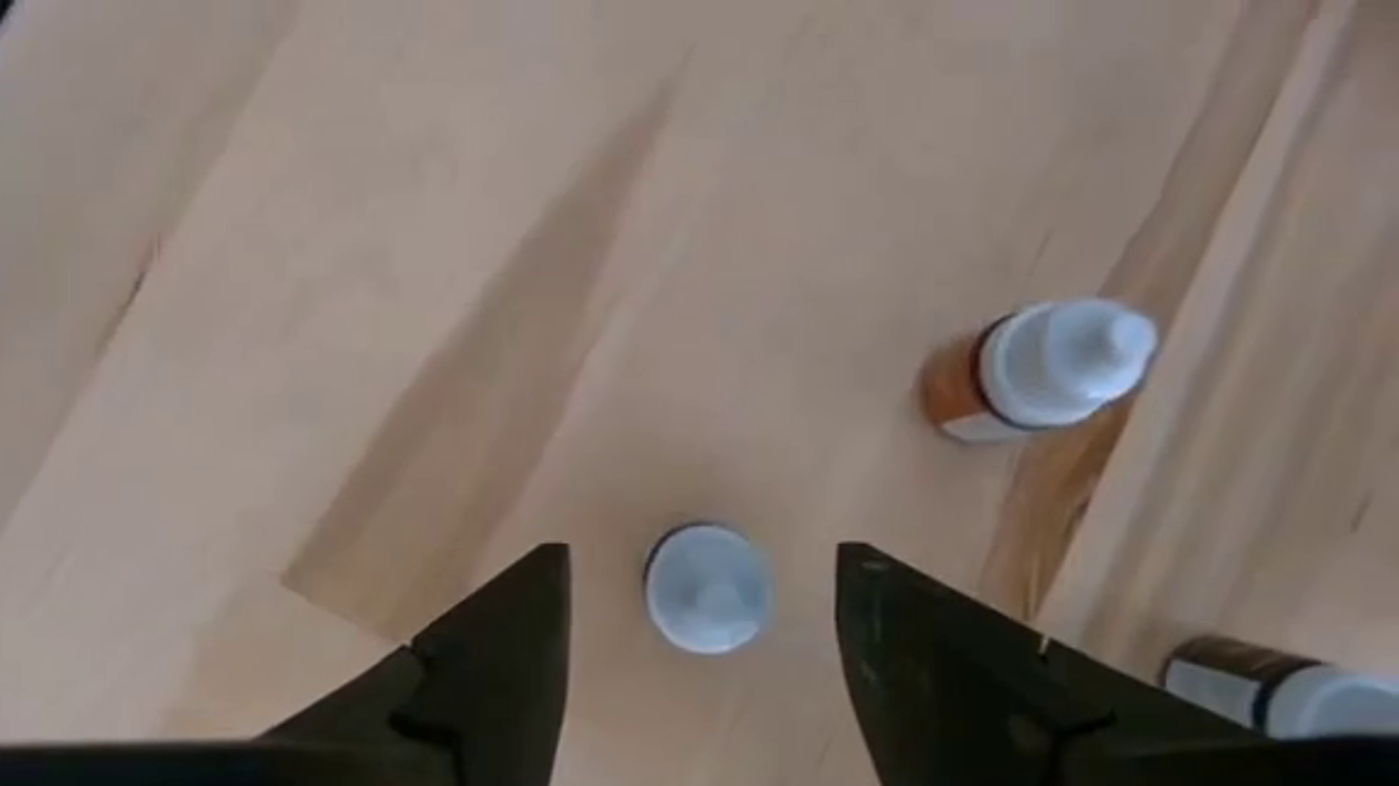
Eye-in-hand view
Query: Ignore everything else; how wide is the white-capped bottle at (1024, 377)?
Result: Probably around 1.8 centimetres.
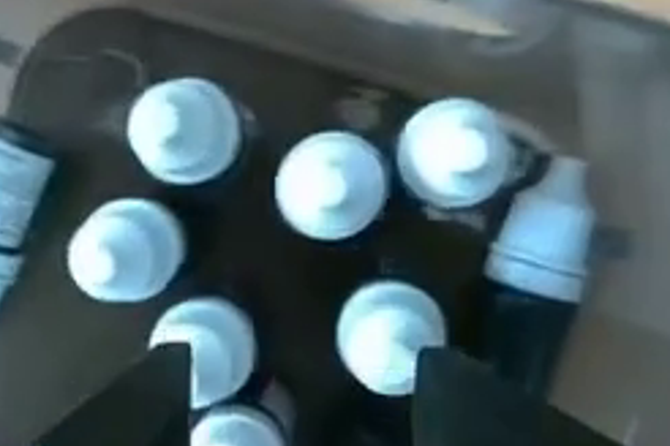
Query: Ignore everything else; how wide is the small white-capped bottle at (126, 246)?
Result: Probably around 1.9 centimetres.
